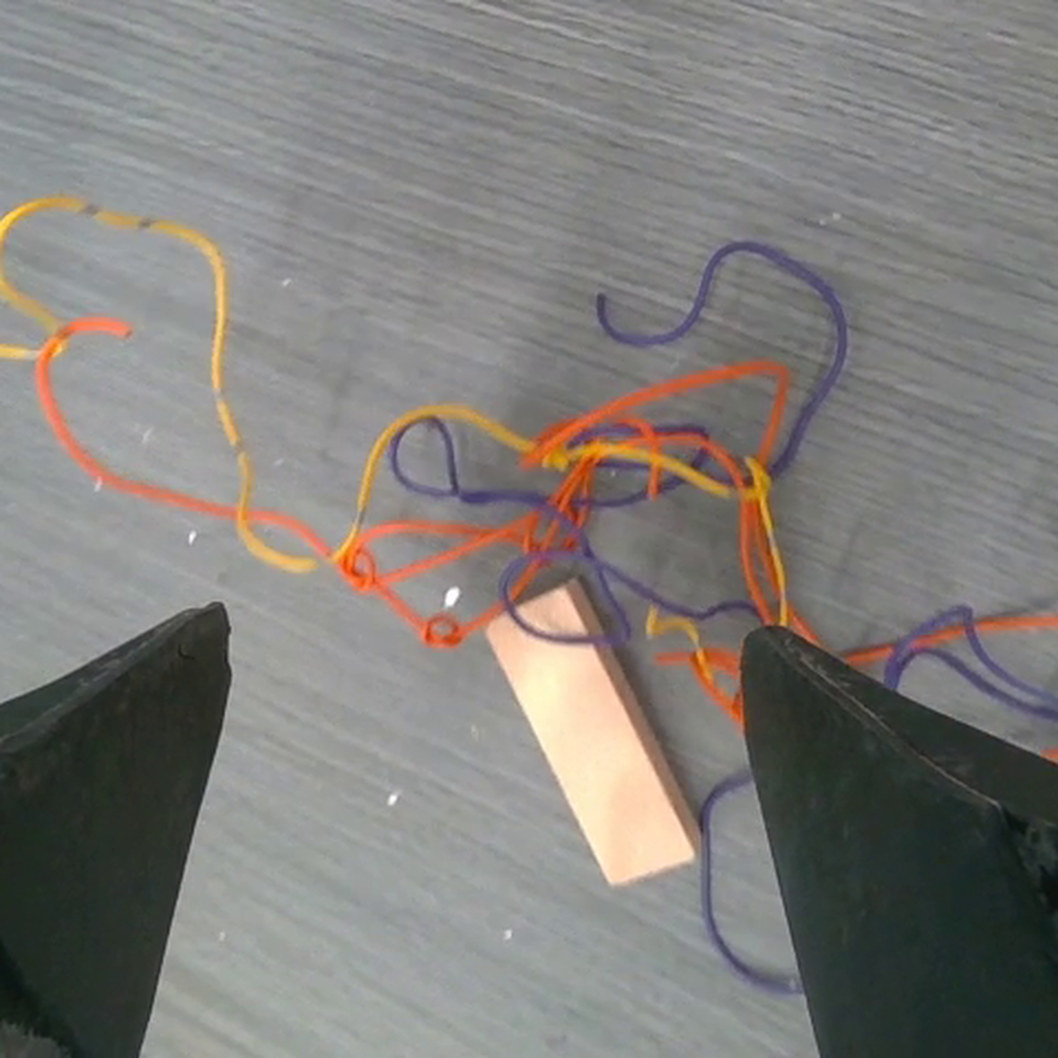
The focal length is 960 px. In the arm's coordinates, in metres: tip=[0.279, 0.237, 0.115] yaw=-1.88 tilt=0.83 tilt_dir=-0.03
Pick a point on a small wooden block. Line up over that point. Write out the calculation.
Small wooden block: pixel (574, 695)
Going straight down, the gripper lands at: (600, 565)
Gap right in the image: about -0.004 m
Gap up in the image: about -0.032 m
Image right, in the arm's axes = (cos(yaw), sin(yaw)) = (cos(-1.88), sin(-1.88)) = (-0.304, -0.953)
Image up, in the arm's axes = (-sin(yaw), cos(yaw)) = (0.953, -0.304)
Move = gap right * image right + gap up * image up = -0.004 * (-0.304, -0.953) + (-0.032) * (0.953, -0.304) = (-0.029, 0.014) m
Target = tip + move = (0.279, 0.237) + (-0.029, 0.014) = (0.250, 0.251) m
Length of the move = sqrt((-0.029)^2 + 0.014^2) = 0.032 m
Lined up before moving (within 0.02 m)? 0.032 >= 0.02, so no
